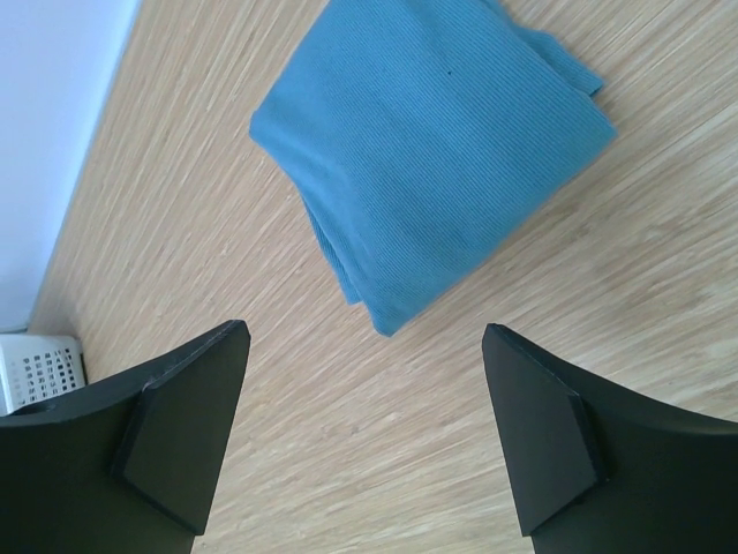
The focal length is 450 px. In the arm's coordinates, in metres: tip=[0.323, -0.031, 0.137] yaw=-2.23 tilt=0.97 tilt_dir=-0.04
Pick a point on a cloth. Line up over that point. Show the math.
Cloth: pixel (423, 121)
Where the gripper would land: (513, 286)
Offset right in the image ≈ -0.035 m
Offset up in the image ≈ 0.084 m
Image right, in the arm's axes = (cos(yaw), sin(yaw)) = (cos(-2.23), sin(-2.23)) = (-0.612, -0.790)
Image up, in the arm's axes = (-sin(yaw), cos(yaw)) = (0.790, -0.612)
Move = offset right * image right + offset up * image up = -0.035 * (-0.612, -0.790) + 0.084 * (0.790, -0.612) = (0.088, -0.024) m
New position = tip + move = (0.323, -0.031) + (0.088, -0.024) = (0.411, -0.055) m
Length of the move = sqrt(0.088^2 + (-0.024)^2) = 0.091 m
Lined up before the move (within 0.02 m)? 0.091 >= 0.02, so no
